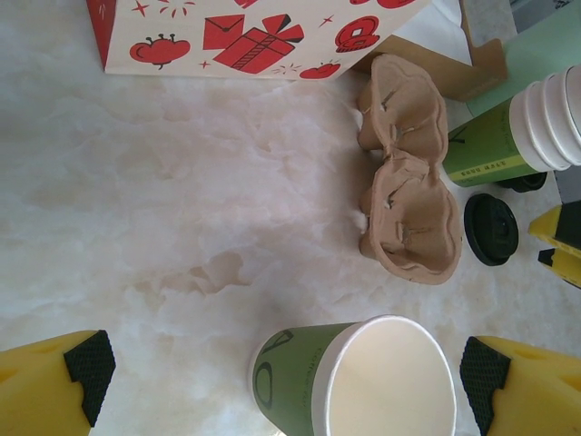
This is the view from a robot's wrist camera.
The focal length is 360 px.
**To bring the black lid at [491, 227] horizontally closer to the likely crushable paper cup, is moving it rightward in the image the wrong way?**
yes

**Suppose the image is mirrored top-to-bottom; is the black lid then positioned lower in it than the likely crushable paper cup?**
yes

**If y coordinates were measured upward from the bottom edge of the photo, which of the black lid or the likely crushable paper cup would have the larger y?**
the black lid

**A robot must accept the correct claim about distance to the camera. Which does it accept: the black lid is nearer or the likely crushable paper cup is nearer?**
the likely crushable paper cup is nearer

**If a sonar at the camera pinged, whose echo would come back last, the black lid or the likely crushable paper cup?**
the black lid

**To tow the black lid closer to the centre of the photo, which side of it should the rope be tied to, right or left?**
left

